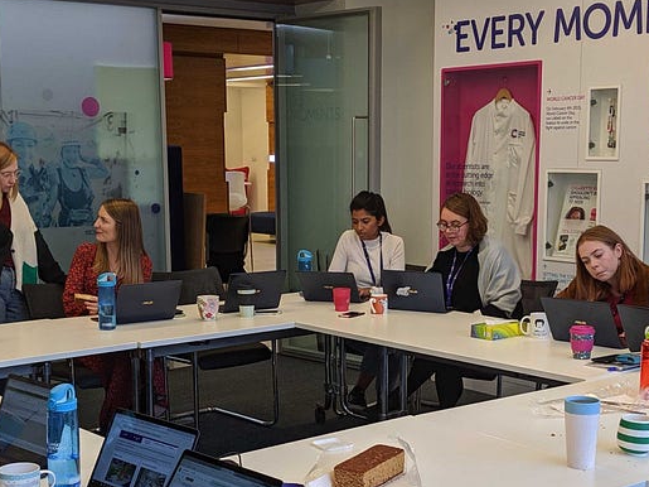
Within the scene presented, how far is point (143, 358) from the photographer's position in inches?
184

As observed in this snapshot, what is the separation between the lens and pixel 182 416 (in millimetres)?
5744

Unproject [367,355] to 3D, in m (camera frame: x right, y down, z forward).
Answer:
(0.24, 0.62, 5.31)

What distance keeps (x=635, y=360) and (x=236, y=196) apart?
11.2 metres

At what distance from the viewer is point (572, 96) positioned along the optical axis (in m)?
5.60

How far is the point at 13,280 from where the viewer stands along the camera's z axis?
538 cm

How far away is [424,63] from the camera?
23.1ft

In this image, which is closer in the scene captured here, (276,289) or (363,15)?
(276,289)

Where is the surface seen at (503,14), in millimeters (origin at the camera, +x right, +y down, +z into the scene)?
(1137, -1453, 5956)

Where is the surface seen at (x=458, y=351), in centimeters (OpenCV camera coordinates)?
(56, 45, 398)

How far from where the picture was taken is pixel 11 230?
5.28 meters

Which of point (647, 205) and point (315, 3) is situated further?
point (315, 3)

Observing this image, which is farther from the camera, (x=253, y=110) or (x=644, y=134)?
(x=253, y=110)

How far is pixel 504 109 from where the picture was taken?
6076 mm

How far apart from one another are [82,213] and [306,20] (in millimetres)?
2192

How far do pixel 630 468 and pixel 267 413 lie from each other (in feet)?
12.2

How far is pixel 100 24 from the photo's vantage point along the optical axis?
6.57m

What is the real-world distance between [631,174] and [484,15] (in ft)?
4.96

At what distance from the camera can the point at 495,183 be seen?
617 centimetres

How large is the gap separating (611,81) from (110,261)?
9.71 ft

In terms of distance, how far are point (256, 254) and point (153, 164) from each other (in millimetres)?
7096

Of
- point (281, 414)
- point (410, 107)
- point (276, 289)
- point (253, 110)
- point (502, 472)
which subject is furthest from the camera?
point (253, 110)

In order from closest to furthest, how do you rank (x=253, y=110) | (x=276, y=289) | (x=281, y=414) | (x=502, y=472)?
(x=502, y=472) → (x=276, y=289) → (x=281, y=414) → (x=253, y=110)
